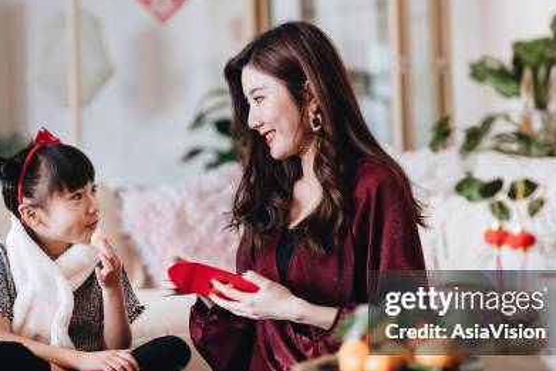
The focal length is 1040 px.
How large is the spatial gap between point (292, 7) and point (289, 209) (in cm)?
295

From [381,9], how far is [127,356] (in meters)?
3.23

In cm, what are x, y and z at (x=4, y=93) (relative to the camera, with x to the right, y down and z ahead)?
(-179, -61, 686)

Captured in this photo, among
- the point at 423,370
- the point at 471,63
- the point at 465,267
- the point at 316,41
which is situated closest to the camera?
the point at 423,370

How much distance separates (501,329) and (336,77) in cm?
73

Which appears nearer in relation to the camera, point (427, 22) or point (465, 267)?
point (465, 267)

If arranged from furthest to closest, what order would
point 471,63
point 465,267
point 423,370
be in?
point 471,63 → point 465,267 → point 423,370

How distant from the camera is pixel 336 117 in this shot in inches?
72.5

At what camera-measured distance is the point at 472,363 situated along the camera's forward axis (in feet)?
3.94

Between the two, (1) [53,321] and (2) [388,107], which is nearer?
(1) [53,321]

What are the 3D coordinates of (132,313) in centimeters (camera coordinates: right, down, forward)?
(-29, 26, 211)

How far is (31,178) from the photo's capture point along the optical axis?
1.91 meters

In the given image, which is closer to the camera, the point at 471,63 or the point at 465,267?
the point at 465,267

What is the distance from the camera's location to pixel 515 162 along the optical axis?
10.8 feet

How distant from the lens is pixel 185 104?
222 inches

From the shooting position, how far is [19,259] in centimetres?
195

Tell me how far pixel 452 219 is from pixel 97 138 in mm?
3051

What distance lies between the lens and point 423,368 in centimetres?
111

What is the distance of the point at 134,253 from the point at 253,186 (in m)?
1.31

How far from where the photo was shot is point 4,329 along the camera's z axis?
193 cm

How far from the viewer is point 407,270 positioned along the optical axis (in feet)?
5.66

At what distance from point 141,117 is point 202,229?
2.70 m

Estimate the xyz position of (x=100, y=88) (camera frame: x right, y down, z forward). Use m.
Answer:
(-0.95, -0.52, 5.60)
